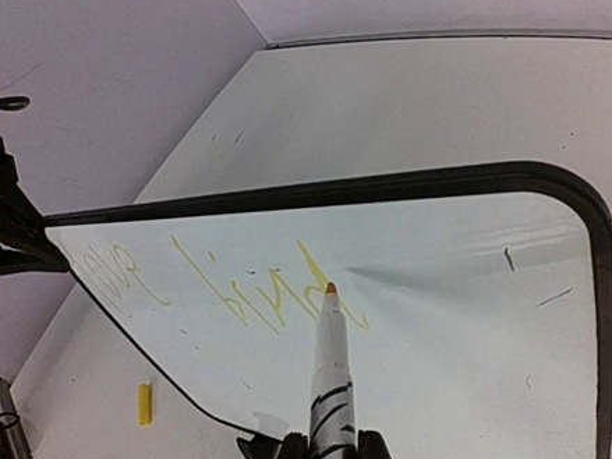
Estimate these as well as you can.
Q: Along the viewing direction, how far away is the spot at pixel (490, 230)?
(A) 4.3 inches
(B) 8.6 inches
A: A
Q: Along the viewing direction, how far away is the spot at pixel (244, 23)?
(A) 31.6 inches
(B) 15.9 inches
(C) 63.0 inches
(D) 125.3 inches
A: A
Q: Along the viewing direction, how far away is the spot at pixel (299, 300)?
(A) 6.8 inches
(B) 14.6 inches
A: A
